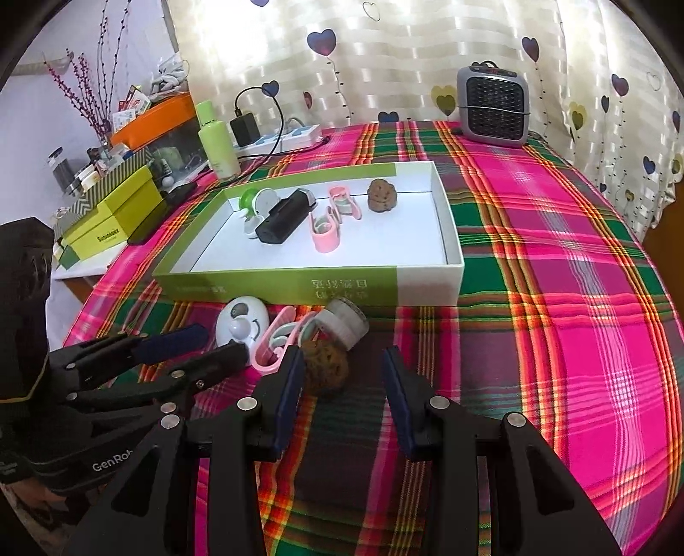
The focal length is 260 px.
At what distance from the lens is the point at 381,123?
467 millimetres

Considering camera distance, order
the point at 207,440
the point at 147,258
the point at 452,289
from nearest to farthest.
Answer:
the point at 207,440 → the point at 452,289 → the point at 147,258

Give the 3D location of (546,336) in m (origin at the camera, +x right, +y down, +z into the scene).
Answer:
(0.125, 0.030, 0.121)

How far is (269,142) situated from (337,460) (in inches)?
19.72

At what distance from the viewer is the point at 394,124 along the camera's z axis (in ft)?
1.478

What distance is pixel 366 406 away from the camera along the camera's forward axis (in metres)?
0.126

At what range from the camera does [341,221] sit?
0.760 feet

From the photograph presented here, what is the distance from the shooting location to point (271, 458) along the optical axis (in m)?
0.065

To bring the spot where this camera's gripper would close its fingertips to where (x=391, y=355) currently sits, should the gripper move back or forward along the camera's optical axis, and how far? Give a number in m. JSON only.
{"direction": "back", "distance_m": 0.023}

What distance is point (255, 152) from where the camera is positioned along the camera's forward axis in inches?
17.62

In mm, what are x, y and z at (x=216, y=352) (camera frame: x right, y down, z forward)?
(-67, 35, 129)

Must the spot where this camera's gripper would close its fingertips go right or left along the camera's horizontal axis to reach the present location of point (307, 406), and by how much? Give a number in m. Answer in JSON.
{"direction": "left", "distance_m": 0.019}

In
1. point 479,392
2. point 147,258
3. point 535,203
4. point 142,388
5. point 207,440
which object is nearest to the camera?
point 207,440

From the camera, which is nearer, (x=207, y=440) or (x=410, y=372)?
(x=207, y=440)

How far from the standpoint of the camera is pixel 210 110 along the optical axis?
31.8cm

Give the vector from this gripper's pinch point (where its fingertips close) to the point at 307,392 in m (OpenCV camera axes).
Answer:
(-0.019, 0.022, 0.007)

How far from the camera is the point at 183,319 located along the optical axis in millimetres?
196

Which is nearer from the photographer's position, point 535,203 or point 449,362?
point 449,362

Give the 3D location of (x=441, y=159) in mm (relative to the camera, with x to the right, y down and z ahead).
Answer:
(132, -165, 295)

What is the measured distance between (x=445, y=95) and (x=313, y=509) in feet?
2.148

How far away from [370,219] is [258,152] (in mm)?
347

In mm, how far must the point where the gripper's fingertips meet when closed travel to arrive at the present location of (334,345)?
8

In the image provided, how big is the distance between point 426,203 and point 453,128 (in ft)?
1.004

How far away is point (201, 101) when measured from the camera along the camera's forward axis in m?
0.462

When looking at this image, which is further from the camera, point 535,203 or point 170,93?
point 170,93

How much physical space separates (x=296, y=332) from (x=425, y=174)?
7.52 inches

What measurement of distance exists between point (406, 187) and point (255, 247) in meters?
0.158
